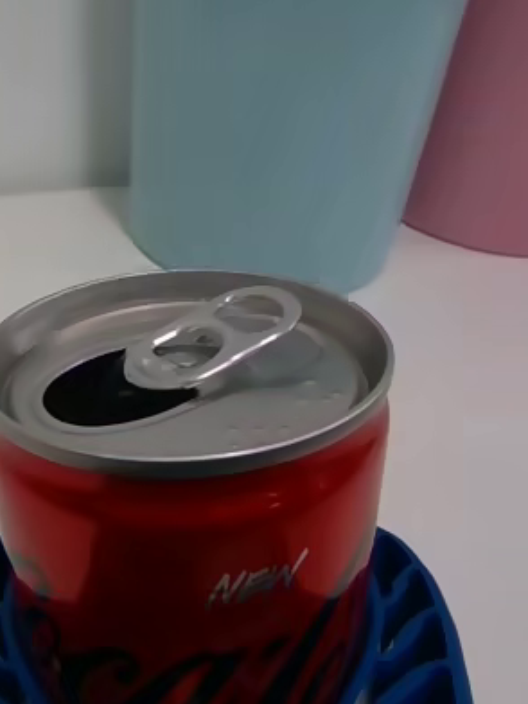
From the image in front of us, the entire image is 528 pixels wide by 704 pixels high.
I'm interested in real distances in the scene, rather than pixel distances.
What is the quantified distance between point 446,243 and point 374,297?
0.087m

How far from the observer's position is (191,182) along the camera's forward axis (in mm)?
318

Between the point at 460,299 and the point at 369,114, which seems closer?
the point at 369,114

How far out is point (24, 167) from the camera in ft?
1.296

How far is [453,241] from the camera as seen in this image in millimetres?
424

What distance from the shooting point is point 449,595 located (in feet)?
0.738

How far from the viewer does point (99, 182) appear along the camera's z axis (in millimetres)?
422

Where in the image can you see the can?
[187,519]

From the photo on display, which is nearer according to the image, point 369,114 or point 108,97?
point 369,114

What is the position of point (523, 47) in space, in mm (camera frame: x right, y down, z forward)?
(129, -152, 352)

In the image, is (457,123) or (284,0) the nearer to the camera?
(284,0)

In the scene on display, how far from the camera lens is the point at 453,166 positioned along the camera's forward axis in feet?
1.303

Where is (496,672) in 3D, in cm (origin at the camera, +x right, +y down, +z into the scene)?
(6.3, 8.8, 20.5)

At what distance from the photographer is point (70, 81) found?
37.7cm

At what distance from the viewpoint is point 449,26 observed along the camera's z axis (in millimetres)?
296

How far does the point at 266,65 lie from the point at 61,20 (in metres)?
0.147

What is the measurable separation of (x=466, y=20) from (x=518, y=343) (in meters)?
0.165
